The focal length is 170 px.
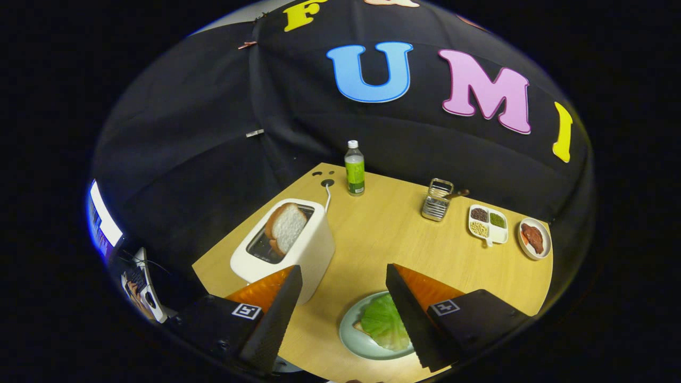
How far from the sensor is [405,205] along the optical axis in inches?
21.96

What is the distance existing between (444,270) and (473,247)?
5.14 inches

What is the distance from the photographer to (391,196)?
0.607 metres

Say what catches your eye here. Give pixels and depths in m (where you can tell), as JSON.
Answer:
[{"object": "wooden table", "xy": [382, 233], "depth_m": 0.476}, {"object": "green-labelled bottle", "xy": [355, 168], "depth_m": 0.549}, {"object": "green lettuce leaf", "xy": [384, 322], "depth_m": 0.238}, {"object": "small wire rack", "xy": [435, 201]}, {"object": "pale green plate", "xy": [351, 333]}, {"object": "small plate", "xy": [534, 238]}]

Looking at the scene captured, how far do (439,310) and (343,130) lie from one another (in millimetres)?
754

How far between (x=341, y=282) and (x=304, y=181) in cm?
52.8

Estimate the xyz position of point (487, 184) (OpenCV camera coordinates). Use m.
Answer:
(0.560, -0.062, 0.521)

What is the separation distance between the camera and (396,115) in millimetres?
551

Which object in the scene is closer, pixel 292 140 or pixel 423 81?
pixel 423 81

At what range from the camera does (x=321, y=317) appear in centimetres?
29.2

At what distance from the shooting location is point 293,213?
0.297m

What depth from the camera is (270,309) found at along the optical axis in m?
0.072

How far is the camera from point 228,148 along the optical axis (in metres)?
0.672

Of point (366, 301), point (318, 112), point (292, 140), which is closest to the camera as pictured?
point (366, 301)

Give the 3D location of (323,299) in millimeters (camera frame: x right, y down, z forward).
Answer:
(-50, 262, 330)

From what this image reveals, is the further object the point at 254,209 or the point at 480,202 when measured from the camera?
the point at 254,209

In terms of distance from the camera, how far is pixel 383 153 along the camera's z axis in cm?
68.4

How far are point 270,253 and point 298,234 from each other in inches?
2.46
